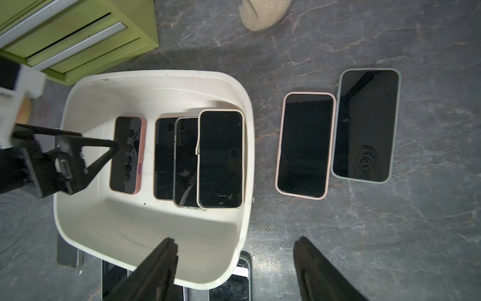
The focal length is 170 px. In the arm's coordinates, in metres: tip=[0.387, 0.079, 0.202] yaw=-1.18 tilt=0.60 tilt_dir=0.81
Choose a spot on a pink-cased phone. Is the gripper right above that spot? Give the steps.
Pink-cased phone: pixel (127, 155)
Spot straight below the gripper: (267, 192)
Offset right in the picture: about -0.286 m
Offset up in the picture: about 0.060 m
Picture right, in the arm's axes = (cos(yaw), sin(yaw)) = (cos(-1.18), sin(-1.18)) = (0.381, -0.925)
Picture up, in the arm's axes = (-sin(yaw), cos(yaw)) = (0.925, 0.381)
Move = offset right * picture right + offset up * picture up = -0.286 * (0.381, -0.925) + 0.060 * (0.925, 0.381) = (-0.053, 0.287) m
Target = tip + move = (0.387, 0.079) + (-0.053, 0.287) = (0.334, 0.366) m
Length of the move = sqrt((-0.053)^2 + 0.287^2) = 0.292 m
Lined up (within 0.02 m)? 0.292 >= 0.02, so no
